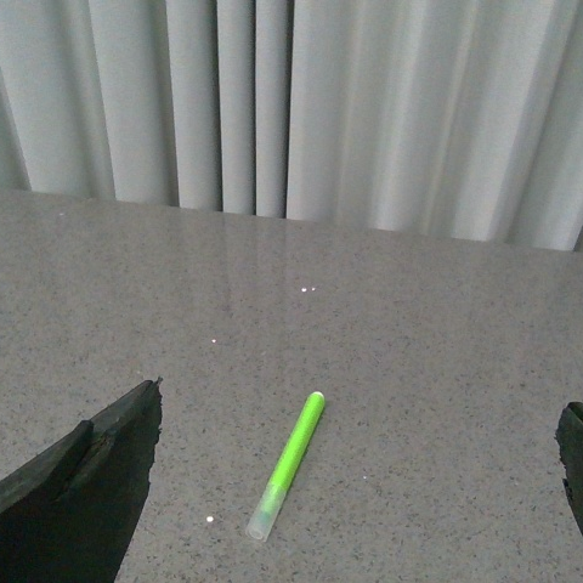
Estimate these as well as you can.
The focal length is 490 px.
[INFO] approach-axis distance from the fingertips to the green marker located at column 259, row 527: 12.2 cm
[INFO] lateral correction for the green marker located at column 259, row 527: left
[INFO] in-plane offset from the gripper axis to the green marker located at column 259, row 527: left by 4.5 cm and down by 21.9 cm
